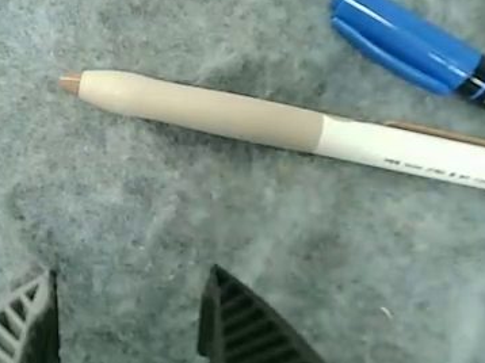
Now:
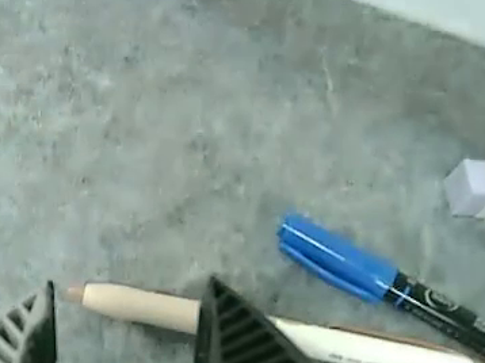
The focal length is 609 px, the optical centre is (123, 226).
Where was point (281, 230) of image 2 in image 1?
[334, 2]
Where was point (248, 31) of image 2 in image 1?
out of view
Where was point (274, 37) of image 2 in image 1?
out of view
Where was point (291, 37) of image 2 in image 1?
out of view
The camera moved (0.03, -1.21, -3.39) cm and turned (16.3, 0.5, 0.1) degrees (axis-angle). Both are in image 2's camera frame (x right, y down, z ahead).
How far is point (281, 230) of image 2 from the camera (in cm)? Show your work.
Match in image 1: (334, 2)
Lens distortion: small
Without the rotation = (334, 2) rotated by (-16.3, -0.5, -0.1) degrees = (316, 185)
Disparity in y = 185 - 230 = -45 px
Pixels from centre = 185 - 226 = -41 px
Depth = (focal length · move down - pixels from centre · move ahead) / disparity = (609 · (-1.21) - (-41) · (-3.39)) / (-45) = (-736.89 - 138.99) / (-45) = -875.88 / (-45) = 19.5 cm
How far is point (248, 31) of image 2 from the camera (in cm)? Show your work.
Match in image 1: out of view, so can't triangulate
Depth by eye ≈ 23.8 cm
